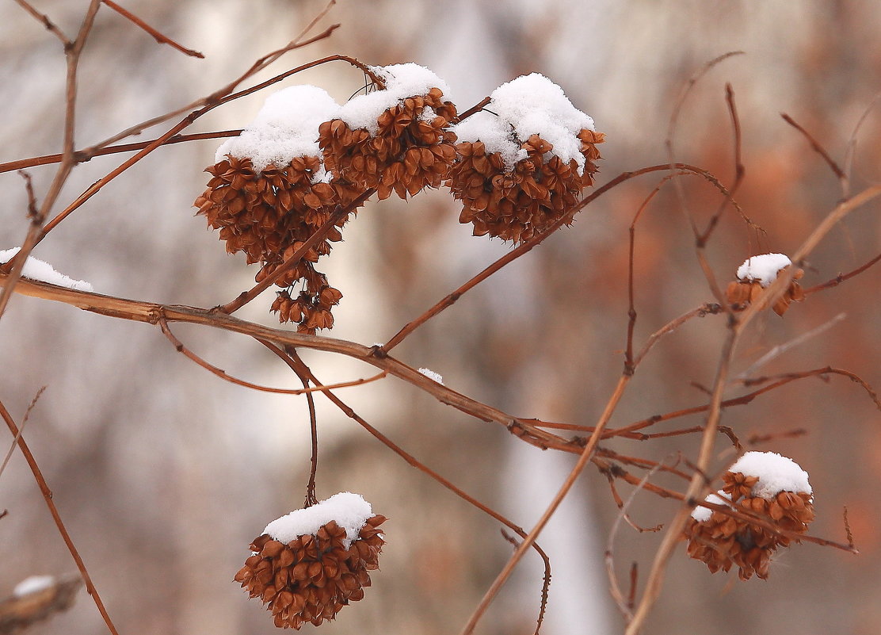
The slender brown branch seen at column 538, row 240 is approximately 2 mm in width.
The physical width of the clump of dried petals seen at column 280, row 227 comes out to 39 mm.
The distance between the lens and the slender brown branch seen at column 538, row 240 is 303 mm.
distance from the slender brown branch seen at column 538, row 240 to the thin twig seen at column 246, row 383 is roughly 86 mm
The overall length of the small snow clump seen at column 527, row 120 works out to 38 mm.
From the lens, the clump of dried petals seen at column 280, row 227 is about 319 mm away.
